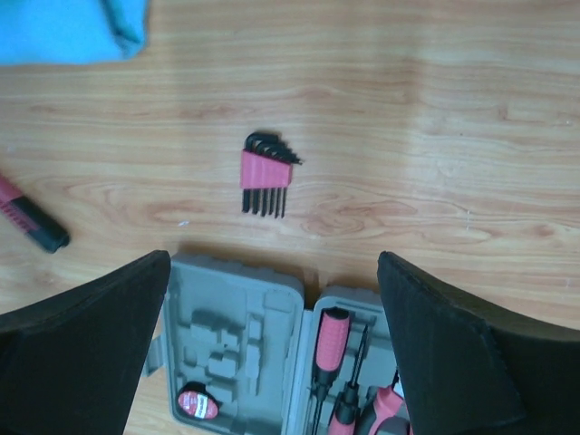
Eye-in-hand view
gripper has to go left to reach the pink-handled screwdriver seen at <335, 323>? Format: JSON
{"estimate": false}
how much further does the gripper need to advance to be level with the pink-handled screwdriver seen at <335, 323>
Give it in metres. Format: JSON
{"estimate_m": 0.028}
